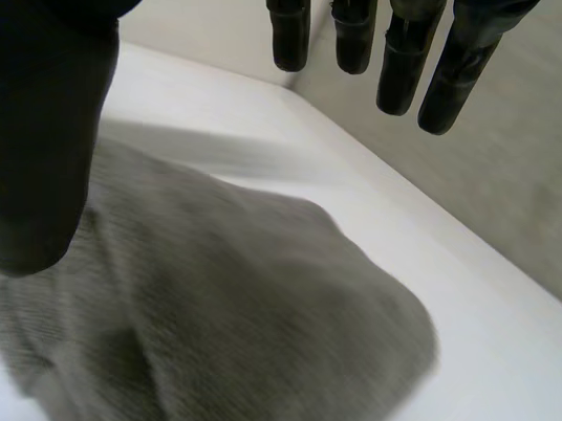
Between pixel (494, 74) and pixel (429, 205), how far is it?
A) 0.236 metres
B) 0.117 metres
=> A) 0.236 metres
Which is the closer of the two, pixel (379, 119) or pixel (485, 89)?
A) pixel (379, 119)
B) pixel (485, 89)
=> B) pixel (485, 89)
I'd like the distance from the camera to pixel (294, 74).
A) 0.988 metres
B) 1.971 metres
=> A) 0.988 metres
Would pixel (405, 181) be farther from the viewpoint than pixel (147, 131)?
A) No
B) Yes
=> B) Yes
For the log: distance between pixel (294, 74) and pixel (485, 89)?
A) 0.881 metres
B) 0.446 metres
=> B) 0.446 metres
Determine whether pixel (429, 205) is located at a distance greater than 1 metre from the camera.
A) Yes
B) No
=> B) No
